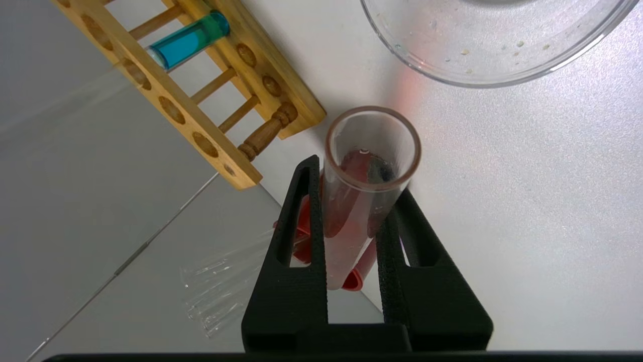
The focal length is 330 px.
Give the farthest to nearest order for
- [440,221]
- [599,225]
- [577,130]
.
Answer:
[440,221], [599,225], [577,130]

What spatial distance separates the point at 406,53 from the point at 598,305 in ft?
0.804

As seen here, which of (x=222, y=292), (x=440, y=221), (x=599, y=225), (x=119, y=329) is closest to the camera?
(x=599, y=225)

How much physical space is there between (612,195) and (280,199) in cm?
35.8

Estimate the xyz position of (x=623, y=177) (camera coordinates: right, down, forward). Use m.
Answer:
(0.154, 0.000, 0.162)

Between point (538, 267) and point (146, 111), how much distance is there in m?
0.427

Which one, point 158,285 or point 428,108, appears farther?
point 158,285

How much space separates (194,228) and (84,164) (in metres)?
0.137

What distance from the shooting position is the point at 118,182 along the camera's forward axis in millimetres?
363

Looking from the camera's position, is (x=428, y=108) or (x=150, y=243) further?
(x=150, y=243)

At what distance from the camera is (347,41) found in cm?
20.1

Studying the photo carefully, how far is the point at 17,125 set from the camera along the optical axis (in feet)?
1.043

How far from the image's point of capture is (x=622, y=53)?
0.128 meters

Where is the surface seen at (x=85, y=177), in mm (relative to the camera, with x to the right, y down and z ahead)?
(-251, -1, 346)

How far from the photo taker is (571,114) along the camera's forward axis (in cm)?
15.5

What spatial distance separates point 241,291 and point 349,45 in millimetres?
350

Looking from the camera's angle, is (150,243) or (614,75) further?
(150,243)

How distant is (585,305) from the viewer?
0.246 meters

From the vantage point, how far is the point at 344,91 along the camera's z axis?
0.234m

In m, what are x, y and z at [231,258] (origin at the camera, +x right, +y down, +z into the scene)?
(-0.115, 0.106, 0.429)

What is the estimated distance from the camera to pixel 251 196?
452 millimetres

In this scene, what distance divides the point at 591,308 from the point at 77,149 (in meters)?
0.494

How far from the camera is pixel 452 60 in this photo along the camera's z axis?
5.47 inches
